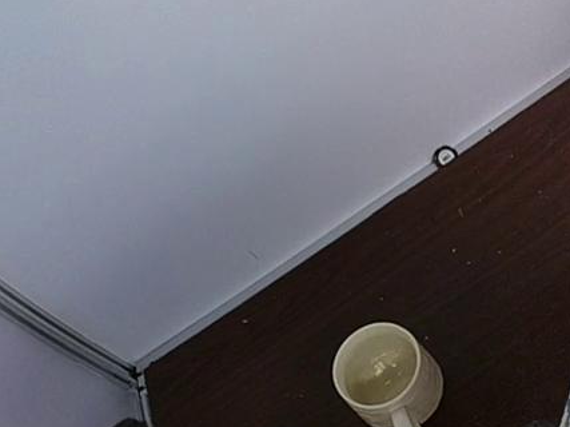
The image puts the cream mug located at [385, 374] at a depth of 47.4 centimeters.
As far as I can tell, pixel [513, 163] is 57.7 centimeters from the camera.
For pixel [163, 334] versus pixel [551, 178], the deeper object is pixel [163, 334].
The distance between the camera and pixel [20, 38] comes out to 40.3 centimeters.
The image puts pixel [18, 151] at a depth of 47.0 centimeters.
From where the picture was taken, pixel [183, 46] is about 47.2 centimeters away.
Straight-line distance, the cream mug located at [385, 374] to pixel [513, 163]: 34.7 centimeters.
